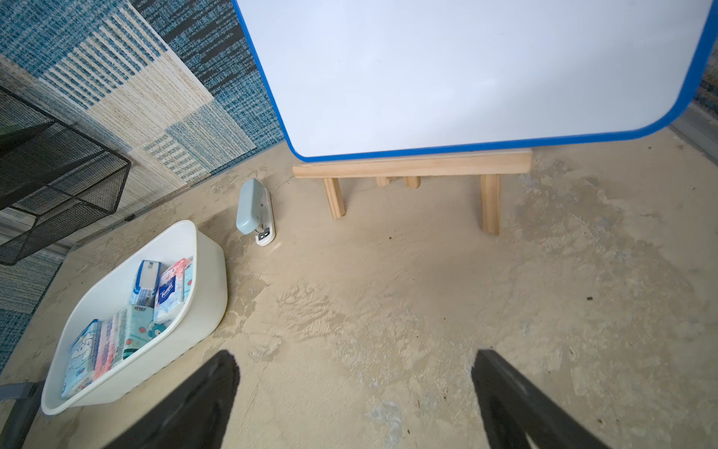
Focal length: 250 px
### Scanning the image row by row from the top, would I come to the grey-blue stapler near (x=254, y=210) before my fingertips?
Yes.

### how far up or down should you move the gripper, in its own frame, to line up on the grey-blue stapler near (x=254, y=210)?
For the arm to point straight at the grey-blue stapler near (x=254, y=210), its up/down shift in the end effector's frame is 5.6 centimeters down.

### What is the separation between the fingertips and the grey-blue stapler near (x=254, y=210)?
Measured from the fingertips, the grey-blue stapler near (x=254, y=210) is 30.1 centimeters away.

